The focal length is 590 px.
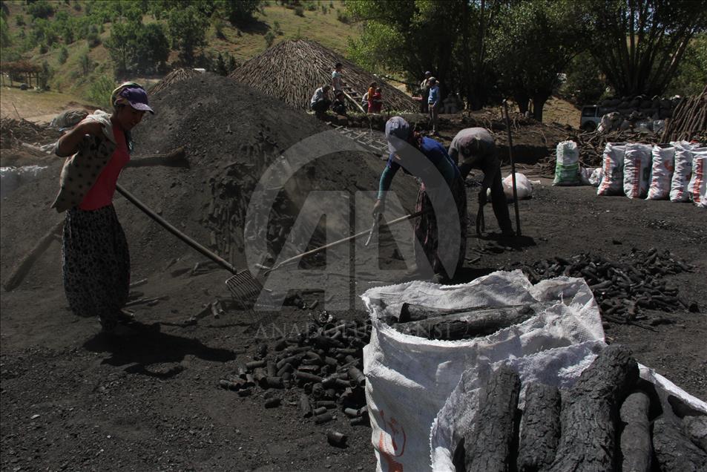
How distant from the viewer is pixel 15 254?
7.46 meters

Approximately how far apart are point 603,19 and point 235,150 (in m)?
20.6

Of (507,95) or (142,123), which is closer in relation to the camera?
(142,123)

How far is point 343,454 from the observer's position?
136 inches

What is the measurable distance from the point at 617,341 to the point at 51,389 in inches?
169

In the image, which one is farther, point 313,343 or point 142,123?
point 142,123

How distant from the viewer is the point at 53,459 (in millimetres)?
3520

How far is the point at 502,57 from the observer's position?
84.9ft

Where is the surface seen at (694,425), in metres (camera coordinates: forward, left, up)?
(2.09, -1.20, -0.67)

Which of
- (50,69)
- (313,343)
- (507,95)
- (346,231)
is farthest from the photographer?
(50,69)

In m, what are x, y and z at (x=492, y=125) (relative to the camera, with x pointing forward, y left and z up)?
(17.92, -4.20, 3.33)

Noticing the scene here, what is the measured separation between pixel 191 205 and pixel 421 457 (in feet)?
17.3

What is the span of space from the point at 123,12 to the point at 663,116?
4486cm

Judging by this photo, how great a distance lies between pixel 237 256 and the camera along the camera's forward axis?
6.56 metres

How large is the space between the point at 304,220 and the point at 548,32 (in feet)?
70.7

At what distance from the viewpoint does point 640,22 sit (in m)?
22.2

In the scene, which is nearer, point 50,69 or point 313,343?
point 313,343

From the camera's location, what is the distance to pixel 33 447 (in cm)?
366

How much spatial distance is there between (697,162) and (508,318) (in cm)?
786

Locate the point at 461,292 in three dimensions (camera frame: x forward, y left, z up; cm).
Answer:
(317, -58, -30)

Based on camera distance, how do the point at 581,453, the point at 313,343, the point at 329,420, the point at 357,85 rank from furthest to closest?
the point at 357,85 → the point at 313,343 → the point at 329,420 → the point at 581,453

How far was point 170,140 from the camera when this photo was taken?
7980 mm

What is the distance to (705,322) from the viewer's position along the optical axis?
5000 millimetres
